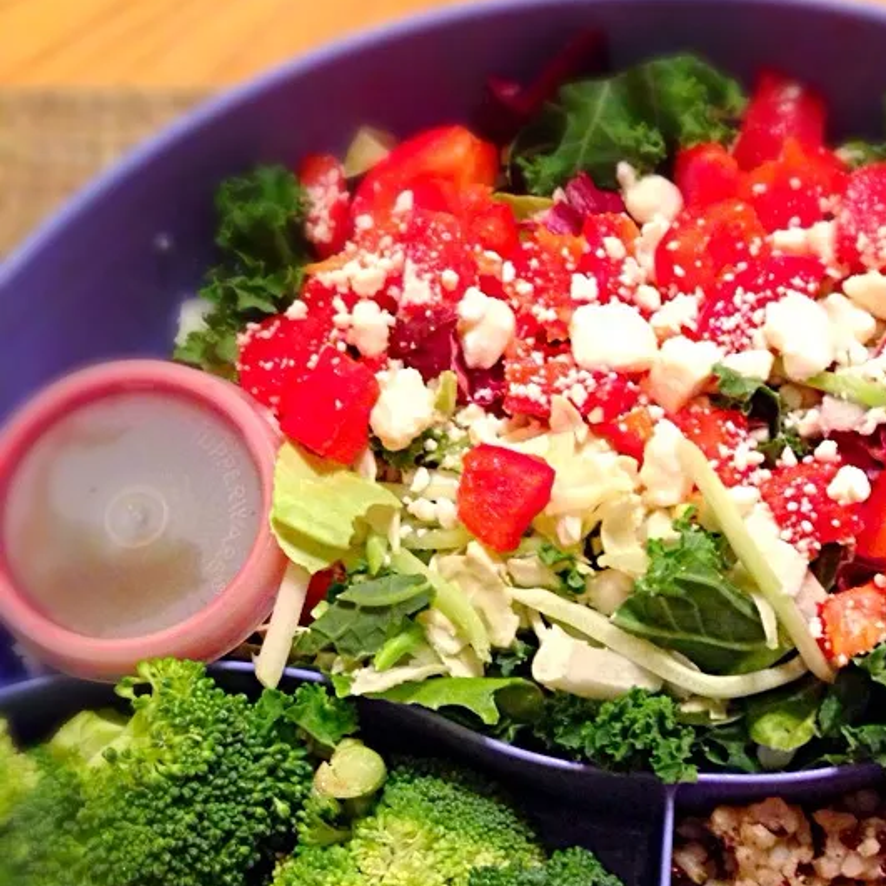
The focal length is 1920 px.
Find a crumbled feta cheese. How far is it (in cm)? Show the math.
Location: (586, 668)
Endpoints: (534, 654), (659, 686)
Size in pixels = √((659 - 534)² + (686 - 654)²) = 129 px
True size ≈ 2.3 cm
Depth = focal length × true size / size in pixels = 1920 × 2.3 / 129 = 34.2 cm
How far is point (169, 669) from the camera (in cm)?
33.0
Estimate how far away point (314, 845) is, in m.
0.340
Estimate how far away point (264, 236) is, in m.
0.358
